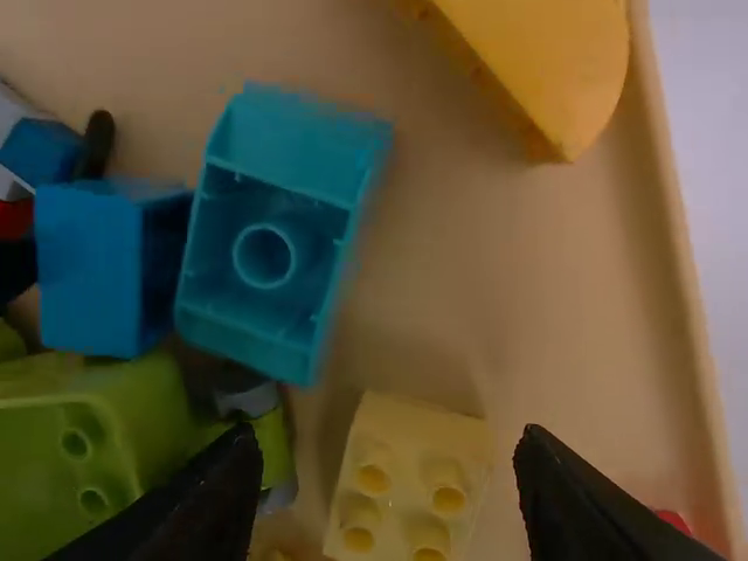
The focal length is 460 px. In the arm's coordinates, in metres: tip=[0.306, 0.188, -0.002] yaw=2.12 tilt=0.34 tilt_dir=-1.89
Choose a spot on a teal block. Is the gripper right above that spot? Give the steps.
Teal block: at (275, 228)
Where the gripper would land: (389, 441)
Offset right in the image ≈ -0.022 m
Offset up in the image ≈ 0.045 m
Image right, in the arm's axes = (cos(yaw), sin(yaw)) = (cos(2.12), sin(2.12)) = (-0.522, 0.853)
Image up, in the arm's axes = (-sin(yaw), cos(yaw)) = (-0.853, -0.522)
Move = offset right × image right + offset up × image up = -0.022 × (-0.522, 0.853) + 0.045 × (-0.853, -0.522) = (-0.027, -0.042) m
Target = tip + move = (0.306, 0.188) + (-0.027, -0.042) = (0.279, 0.146) m
Distance to move = √((-0.027)² + (-0.042)²) = 0.050 m
Lined up (within 0.02 m)? 0.050 ≥ 0.02, so no
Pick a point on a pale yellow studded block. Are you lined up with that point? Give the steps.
Pale yellow studded block: at (403, 485)
Where the gripper would land: (389, 441)
Offset right in the image ≈ 0.003 m
Offset up in the image ≈ -0.011 m
Image right, in the arm's axes = (cos(yaw), sin(yaw)) = (cos(2.12), sin(2.12)) = (-0.522, 0.853)
Image up, in the arm's axes = (-sin(yaw), cos(yaw)) = (-0.853, -0.522)
Move = offset right × image right + offset up × image up = 0.003 × (-0.522, 0.853) + (-0.011) × (-0.853, -0.522) = (0.008, 0.008) m
Target = tip + move = (0.306, 0.188) + (0.008, 0.008) = (0.314, 0.196) m
Distance to move = √(0.008² + 0.008²) = 0.011 m
Lined up (within 0.02 m)? 0.011 < 0.02, so yes
